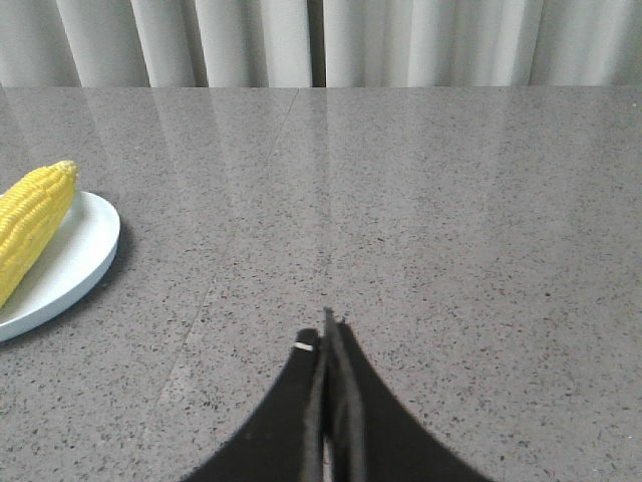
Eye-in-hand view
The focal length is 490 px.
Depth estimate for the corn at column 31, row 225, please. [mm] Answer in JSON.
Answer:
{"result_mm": 370}
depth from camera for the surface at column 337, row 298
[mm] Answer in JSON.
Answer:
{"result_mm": 343}
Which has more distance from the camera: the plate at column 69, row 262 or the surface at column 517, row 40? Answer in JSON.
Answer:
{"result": "surface at column 517, row 40"}
